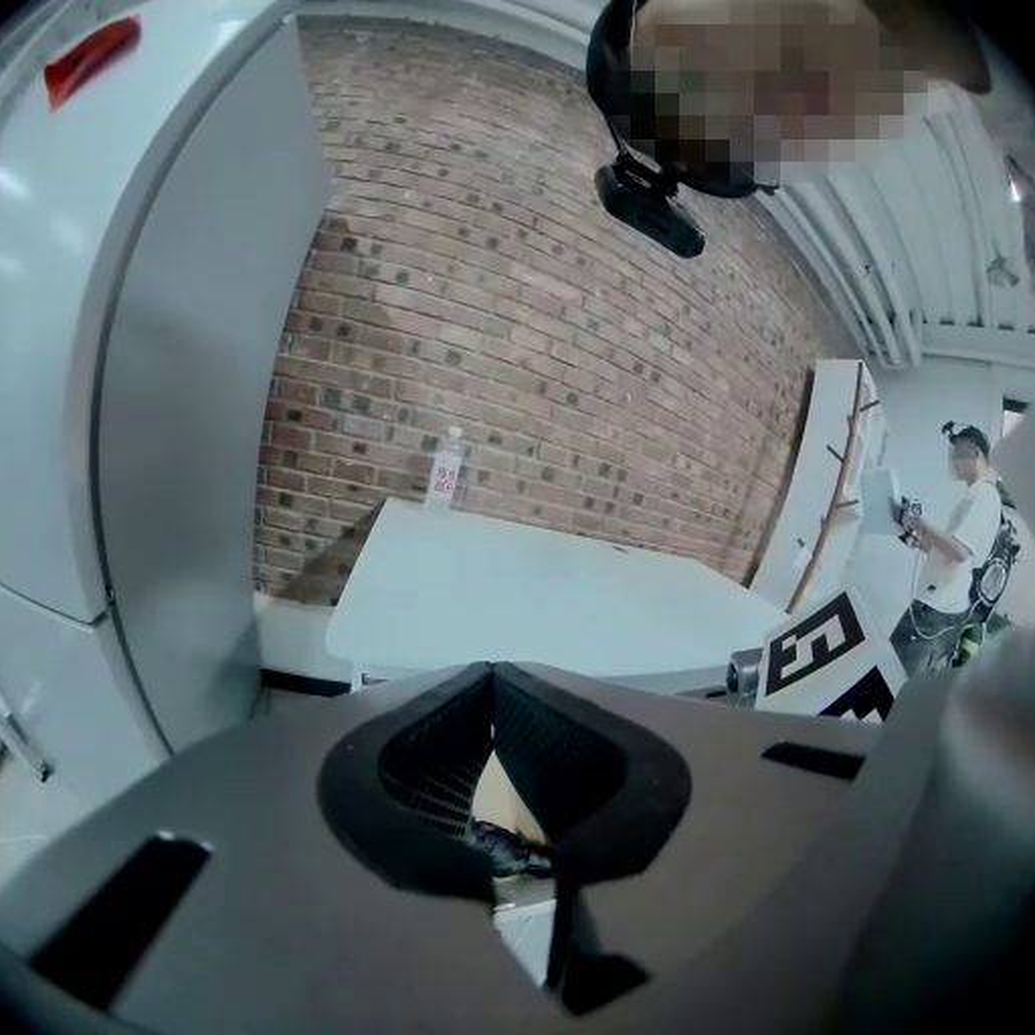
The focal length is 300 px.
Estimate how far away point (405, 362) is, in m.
0.713
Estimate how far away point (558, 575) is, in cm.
60.3
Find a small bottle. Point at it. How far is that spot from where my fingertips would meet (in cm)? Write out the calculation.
Where the fingertips would meet: at (506, 653), depth ≈ 11.0 cm
Small bottle: at (449, 453), depth ≈ 70.4 cm
Forward = object depth − fingertip depth = 70.4 − 11.0 = 59.4 cm
Right of the fingertips ≈ -9.3 cm
Down from the fingertips ≈ -19.3 cm
Straight-line distance = √(forward² + right² + down²) = √(59.4² + (-9.3)² + (-19.3)²) = 63.1 cm
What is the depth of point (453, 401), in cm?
77.0
